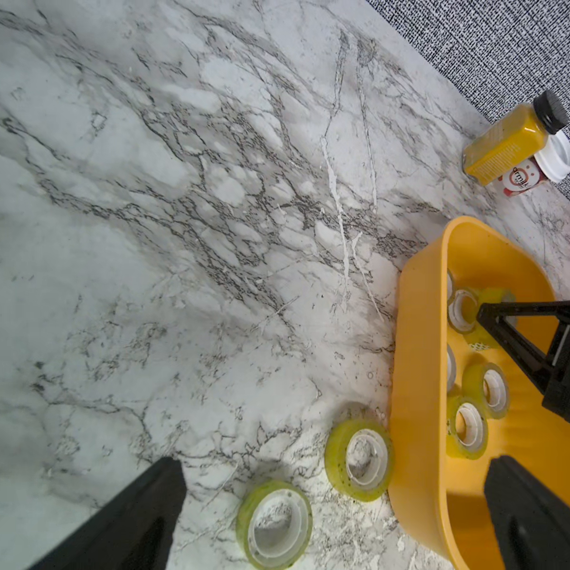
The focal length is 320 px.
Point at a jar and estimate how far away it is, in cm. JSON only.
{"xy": [552, 163], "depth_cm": 37.2}
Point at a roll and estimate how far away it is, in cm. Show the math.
Location: (358, 448)
Edges: (324, 460), (392, 460)
Size in pixels = 392 − 324 = 68 px
Physical size ≈ 4.8 cm
Depth = focal length × physical size ÷ size in pixels = 320 × 4.8 ÷ 68 = 22.6 cm
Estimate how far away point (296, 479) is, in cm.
20.1
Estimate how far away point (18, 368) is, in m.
0.148
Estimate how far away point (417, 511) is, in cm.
19.4
